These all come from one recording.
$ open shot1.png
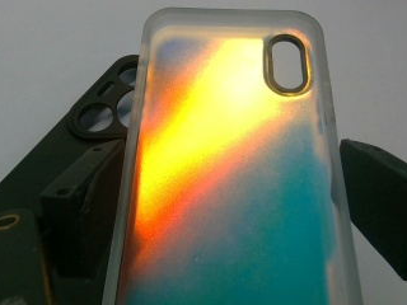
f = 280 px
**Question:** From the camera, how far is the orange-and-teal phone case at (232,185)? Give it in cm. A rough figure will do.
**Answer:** 8 centimeters.

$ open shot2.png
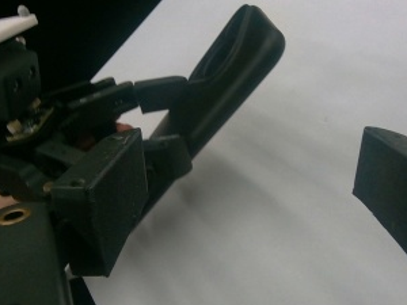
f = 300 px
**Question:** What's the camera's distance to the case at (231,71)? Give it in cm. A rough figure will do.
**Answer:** 15 centimeters.

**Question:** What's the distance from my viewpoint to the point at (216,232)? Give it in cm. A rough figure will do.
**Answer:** 24 centimeters.

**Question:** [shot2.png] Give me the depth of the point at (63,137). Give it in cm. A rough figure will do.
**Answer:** 19 centimeters.

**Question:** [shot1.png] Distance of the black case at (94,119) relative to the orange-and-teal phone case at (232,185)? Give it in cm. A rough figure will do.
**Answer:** 10 centimeters.

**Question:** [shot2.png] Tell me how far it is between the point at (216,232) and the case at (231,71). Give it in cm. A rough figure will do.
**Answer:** 14 centimeters.

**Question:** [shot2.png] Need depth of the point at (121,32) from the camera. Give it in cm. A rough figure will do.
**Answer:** 72 centimeters.

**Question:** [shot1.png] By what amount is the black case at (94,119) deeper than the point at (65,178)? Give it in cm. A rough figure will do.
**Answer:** 8 centimeters.

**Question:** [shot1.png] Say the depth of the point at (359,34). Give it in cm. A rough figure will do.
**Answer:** 21 centimeters.

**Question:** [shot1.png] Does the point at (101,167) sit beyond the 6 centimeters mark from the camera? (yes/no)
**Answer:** Yes.

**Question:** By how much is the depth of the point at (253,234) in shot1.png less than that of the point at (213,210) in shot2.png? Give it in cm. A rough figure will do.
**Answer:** 17 centimeters.

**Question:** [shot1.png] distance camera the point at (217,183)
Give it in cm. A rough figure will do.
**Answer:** 8 centimeters.

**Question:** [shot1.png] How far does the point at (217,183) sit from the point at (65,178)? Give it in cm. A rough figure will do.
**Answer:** 4 centimeters.

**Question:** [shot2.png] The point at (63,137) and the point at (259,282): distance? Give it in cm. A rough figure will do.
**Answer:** 16 centimeters.

